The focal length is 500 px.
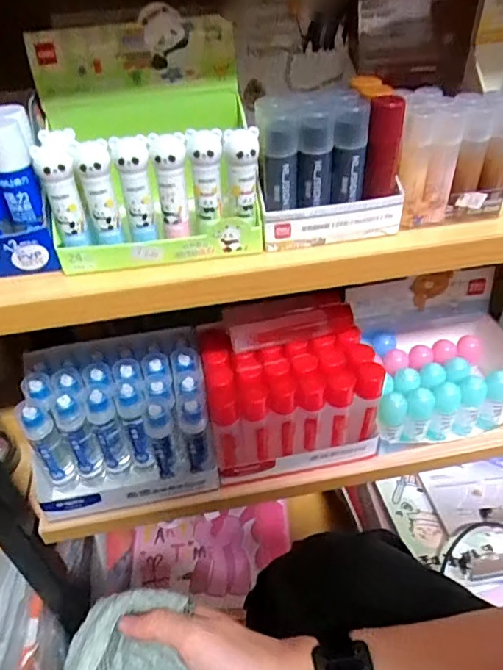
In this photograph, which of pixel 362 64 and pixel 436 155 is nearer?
pixel 436 155

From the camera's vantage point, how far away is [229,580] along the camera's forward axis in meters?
0.664

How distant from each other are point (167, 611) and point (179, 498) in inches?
7.88

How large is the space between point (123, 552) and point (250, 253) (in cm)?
53.5

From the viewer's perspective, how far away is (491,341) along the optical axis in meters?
0.657

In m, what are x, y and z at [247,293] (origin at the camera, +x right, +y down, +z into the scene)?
(-0.003, -0.030, 0.361)

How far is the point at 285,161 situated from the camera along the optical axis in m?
0.328

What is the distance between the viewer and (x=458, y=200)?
0.368m

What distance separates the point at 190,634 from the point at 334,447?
261mm

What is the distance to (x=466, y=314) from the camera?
0.618 m

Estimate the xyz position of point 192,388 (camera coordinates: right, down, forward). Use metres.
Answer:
(-0.057, 0.052, 0.483)

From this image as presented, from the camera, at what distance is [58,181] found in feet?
1.031

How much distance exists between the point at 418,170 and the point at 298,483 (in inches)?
13.45

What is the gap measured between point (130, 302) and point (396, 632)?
28.1 cm

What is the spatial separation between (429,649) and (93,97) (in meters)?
0.434

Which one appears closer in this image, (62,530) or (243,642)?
(243,642)

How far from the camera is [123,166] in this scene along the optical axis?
31.4 cm

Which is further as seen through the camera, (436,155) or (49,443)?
(49,443)

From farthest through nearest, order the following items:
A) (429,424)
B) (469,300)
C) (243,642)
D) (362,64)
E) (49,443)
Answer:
(469,300), (429,424), (49,443), (362,64), (243,642)

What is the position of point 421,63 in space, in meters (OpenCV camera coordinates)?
(0.139, -0.222, 0.409)

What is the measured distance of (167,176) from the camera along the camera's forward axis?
0.324m

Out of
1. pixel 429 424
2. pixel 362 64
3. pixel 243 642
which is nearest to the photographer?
pixel 243 642

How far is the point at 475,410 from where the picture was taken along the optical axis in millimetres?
549
